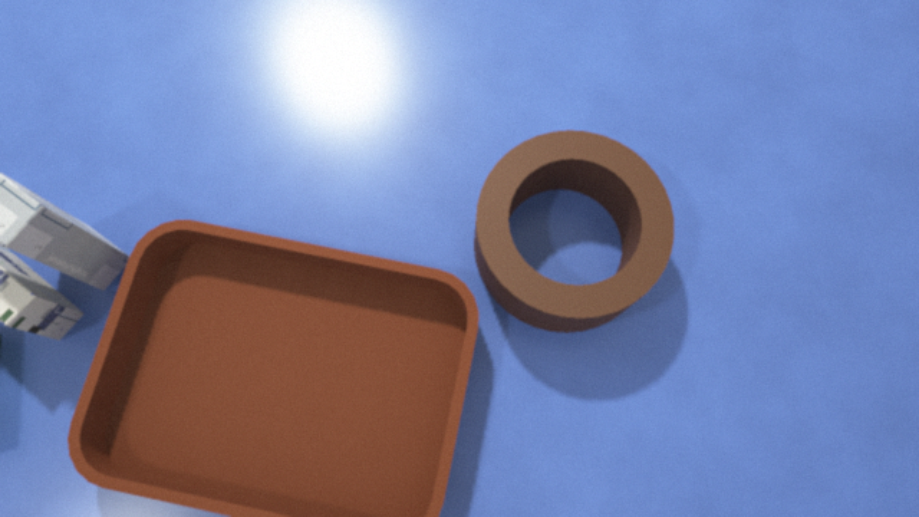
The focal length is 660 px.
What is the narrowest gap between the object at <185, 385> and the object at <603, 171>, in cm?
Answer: 1.4
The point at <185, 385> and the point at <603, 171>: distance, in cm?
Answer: 27.8
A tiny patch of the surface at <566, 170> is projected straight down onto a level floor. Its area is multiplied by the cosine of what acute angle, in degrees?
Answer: 90
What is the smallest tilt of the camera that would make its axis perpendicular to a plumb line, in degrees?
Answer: 74
